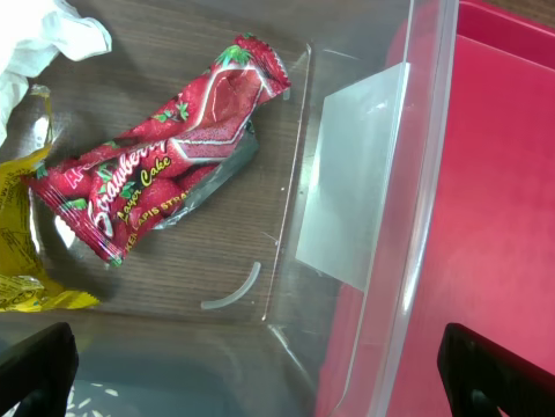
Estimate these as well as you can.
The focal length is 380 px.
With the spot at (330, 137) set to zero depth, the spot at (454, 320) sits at 5 cm.
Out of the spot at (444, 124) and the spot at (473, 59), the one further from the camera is the spot at (473, 59).
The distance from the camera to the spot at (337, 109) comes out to 18 cm.
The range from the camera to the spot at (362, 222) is 14 cm.
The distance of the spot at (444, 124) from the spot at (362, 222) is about 4 cm.
